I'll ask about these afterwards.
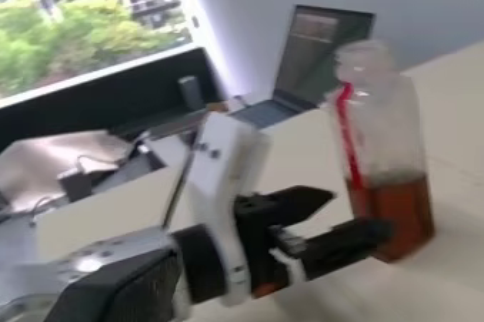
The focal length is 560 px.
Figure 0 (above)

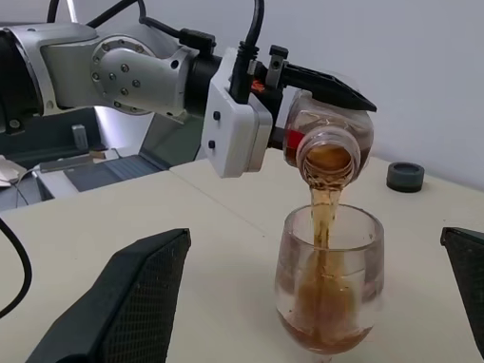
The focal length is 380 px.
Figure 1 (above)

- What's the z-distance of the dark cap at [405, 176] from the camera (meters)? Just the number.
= 0.629
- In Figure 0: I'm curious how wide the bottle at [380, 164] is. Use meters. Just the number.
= 0.061
